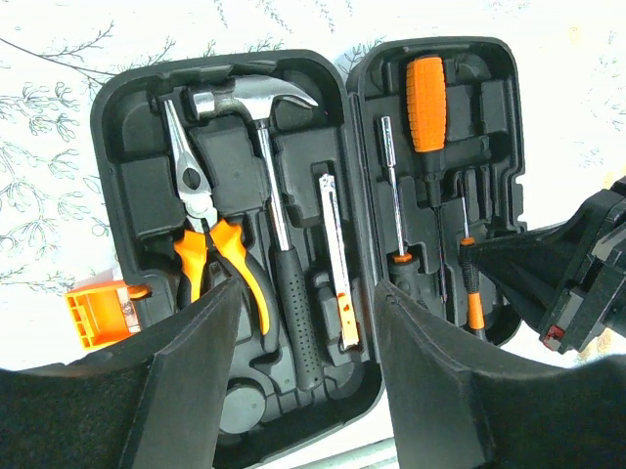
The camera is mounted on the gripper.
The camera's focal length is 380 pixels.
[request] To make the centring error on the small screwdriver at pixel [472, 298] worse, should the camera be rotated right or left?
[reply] Left
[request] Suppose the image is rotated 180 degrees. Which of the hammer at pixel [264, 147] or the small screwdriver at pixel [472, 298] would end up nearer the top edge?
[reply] The small screwdriver
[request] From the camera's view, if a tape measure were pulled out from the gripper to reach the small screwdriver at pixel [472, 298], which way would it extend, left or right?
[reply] Right
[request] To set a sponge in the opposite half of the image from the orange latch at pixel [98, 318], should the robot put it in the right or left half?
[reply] Right
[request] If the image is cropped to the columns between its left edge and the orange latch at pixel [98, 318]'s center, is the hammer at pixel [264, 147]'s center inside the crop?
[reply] No
